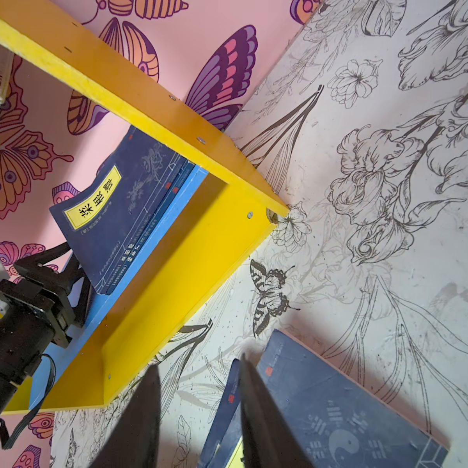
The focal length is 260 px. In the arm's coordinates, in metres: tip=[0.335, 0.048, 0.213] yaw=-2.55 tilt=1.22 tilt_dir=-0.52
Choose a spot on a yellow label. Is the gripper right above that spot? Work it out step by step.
Yellow label: pixel (84, 211)
Where the gripper would land: (397, 385)
Error right in the picture ≈ -0.239 m
Error up in the picture ≈ 0.192 m
Picture right, in the arm's axes = (cos(yaw), sin(yaw)) = (cos(-2.55), sin(-2.55)) = (-0.830, -0.558)
Picture up, in the arm's axes = (-sin(yaw), cos(yaw)) = (0.558, -0.830)
Move = error right * picture right + error up * picture up = -0.239 * (-0.830, -0.558) + 0.192 * (0.558, -0.830) = (0.306, -0.026) m
Target = tip + move = (0.335, 0.048) + (0.306, -0.026) = (0.641, 0.022) m
Length of the move = sqrt(0.306^2 + (-0.026)^2) = 0.307 m
Lined up (within 0.02 m)? 0.307 >= 0.02, so no
